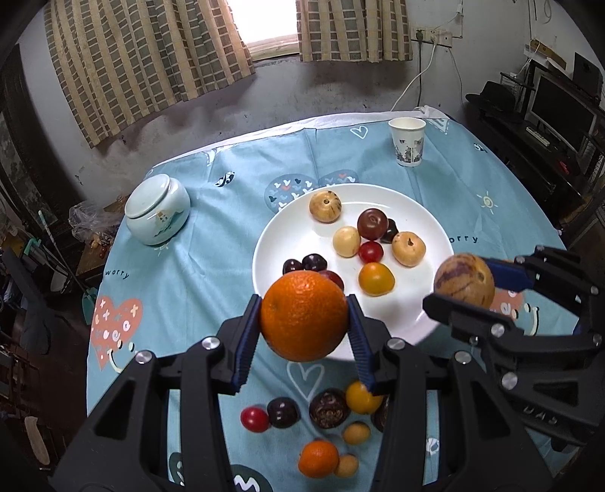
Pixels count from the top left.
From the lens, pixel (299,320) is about 9.3 centimetres away.
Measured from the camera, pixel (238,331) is 8.4 centimetres away.
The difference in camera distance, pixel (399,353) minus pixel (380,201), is -26.4 centimetres.
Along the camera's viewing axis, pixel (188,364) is 6.2 centimetres out.
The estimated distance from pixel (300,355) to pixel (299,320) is 1.9 centimetres.
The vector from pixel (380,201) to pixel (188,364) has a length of 32.8 centimetres.
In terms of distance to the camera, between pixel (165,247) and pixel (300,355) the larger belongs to pixel (165,247).
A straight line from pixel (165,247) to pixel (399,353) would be 40.7 centimetres long.
